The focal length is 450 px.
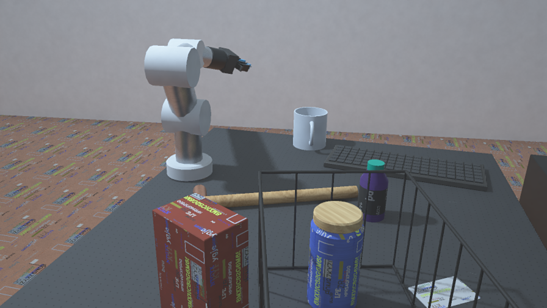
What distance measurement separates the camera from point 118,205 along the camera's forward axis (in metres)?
2.646

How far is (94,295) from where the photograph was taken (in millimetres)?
635

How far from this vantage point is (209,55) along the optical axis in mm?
1294

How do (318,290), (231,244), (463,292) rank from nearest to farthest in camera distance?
1. (231,244)
2. (318,290)
3. (463,292)

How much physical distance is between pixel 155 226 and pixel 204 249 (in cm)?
8.4

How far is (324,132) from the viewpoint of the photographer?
118.2cm

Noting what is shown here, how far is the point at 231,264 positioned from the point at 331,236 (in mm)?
141

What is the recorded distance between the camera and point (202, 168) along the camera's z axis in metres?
0.987

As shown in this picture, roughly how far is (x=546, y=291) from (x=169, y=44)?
1.030m

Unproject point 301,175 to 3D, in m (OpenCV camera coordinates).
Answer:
(0.065, 0.049, 1.029)

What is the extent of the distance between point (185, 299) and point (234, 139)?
30.82 inches

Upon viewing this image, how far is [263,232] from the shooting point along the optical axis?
48.3cm

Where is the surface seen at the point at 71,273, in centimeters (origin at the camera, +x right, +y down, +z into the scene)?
(-30.5, 18.0, 68.0)

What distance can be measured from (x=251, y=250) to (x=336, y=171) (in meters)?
0.211

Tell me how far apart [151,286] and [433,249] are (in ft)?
1.508

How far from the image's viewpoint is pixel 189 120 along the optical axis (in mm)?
942

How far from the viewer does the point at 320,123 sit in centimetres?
116.0

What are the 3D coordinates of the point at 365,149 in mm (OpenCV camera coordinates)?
(235, -12, 1146)

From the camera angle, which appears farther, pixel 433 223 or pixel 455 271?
pixel 433 223

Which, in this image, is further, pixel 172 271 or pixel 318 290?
pixel 318 290

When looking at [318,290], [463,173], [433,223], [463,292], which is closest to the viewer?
[318,290]

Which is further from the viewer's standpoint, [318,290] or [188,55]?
[188,55]

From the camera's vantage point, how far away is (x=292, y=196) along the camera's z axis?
2.919 feet
